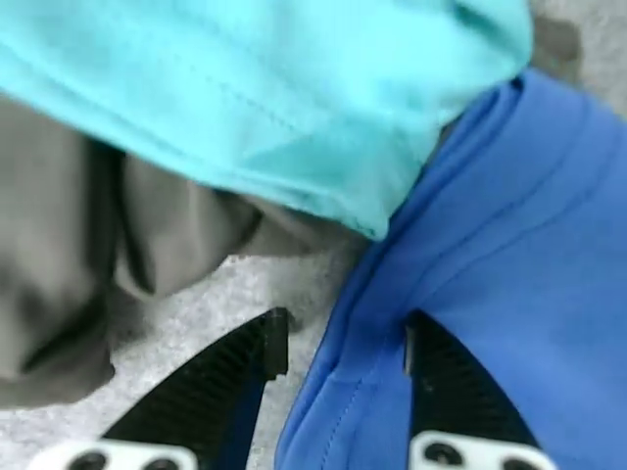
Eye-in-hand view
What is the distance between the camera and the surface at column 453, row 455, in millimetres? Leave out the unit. 73
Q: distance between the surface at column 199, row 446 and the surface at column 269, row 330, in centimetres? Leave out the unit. 4.0
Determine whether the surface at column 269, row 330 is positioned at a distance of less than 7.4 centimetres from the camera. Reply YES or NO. NO
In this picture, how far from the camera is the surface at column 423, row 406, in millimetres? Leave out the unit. 85
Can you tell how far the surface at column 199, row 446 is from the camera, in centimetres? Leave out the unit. 7.7
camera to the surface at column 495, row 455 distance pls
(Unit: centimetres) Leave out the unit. 7.2
